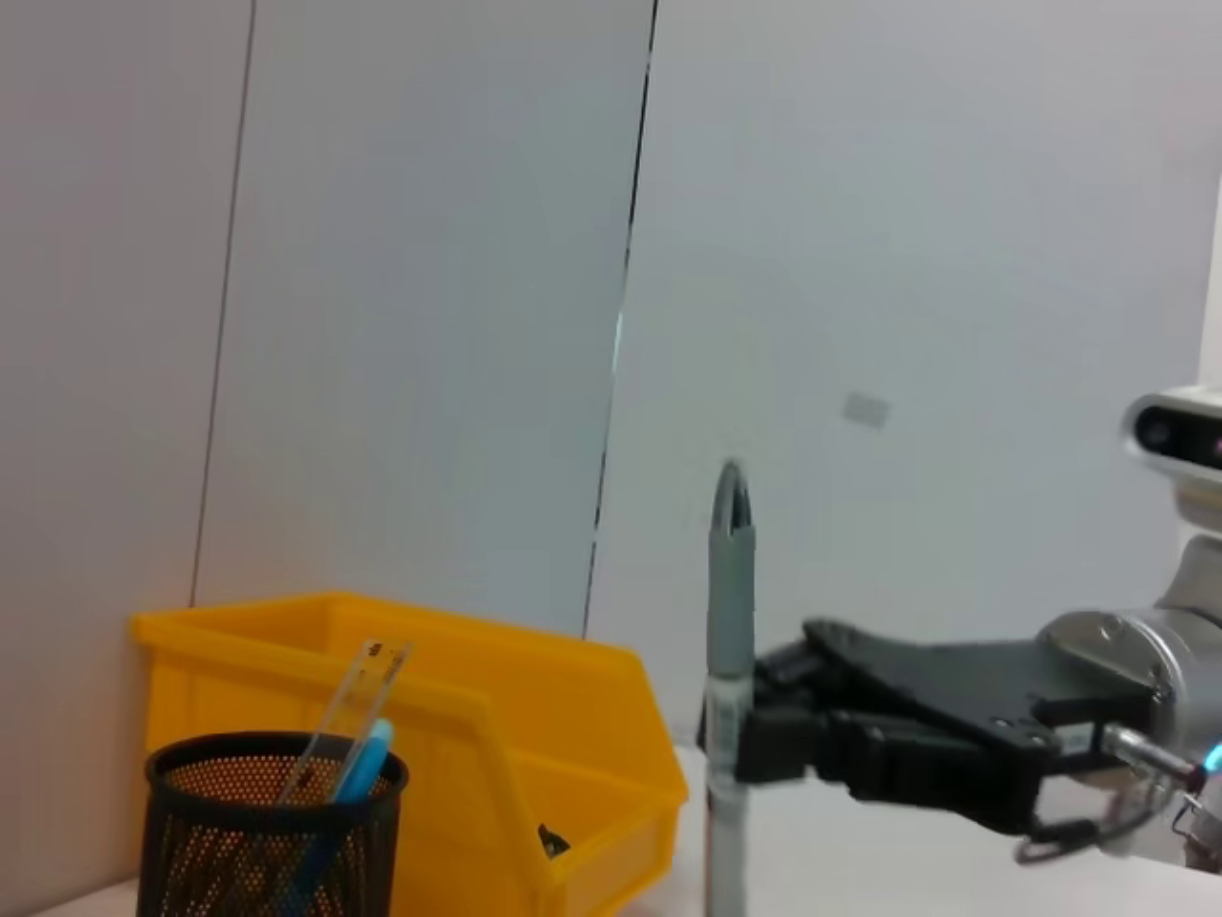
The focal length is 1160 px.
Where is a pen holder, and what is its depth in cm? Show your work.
Position in the image: (226, 851)
Edge pixels: (146, 824), (398, 824)
Size in pixels = 398 - 146 = 252 px
Physical size ≈ 7.5 cm
Depth = focal length · physical size / size in pixels = 1160 · 7.5 / 252 = 34.5 cm
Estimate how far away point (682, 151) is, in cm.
89.1
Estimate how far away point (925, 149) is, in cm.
81.9
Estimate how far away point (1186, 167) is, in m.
0.76
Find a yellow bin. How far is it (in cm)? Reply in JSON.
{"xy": [527, 730], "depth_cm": 57.5}
